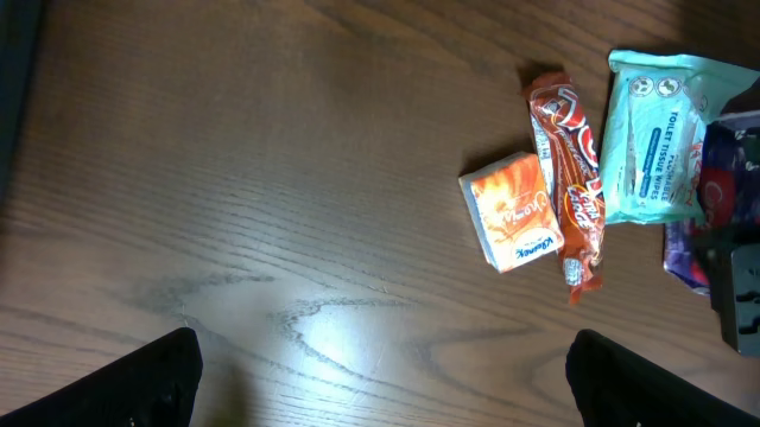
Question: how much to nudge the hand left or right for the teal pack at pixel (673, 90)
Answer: Right 19.0 cm

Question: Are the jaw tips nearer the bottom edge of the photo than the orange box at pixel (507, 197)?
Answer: Yes

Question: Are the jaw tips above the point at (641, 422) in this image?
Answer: Yes

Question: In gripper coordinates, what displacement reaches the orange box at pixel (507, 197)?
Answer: Right 8.5 cm, down 3.2 cm and forward 16.8 cm

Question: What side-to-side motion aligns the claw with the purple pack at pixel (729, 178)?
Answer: Right 22.6 cm

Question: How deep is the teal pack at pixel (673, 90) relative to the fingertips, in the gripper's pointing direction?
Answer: 18.9 cm

